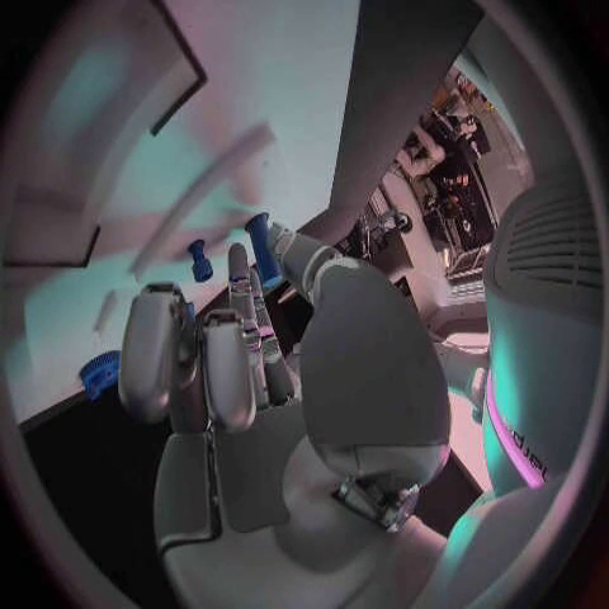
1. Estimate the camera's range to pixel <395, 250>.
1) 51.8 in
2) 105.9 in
1)
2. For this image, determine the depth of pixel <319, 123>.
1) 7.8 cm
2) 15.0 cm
1)
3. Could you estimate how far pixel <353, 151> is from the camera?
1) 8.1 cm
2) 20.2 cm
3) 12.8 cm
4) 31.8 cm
3)
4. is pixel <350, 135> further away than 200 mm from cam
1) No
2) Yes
1)
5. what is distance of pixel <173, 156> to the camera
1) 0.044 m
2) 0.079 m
1)
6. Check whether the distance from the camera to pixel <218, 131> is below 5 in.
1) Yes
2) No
1)
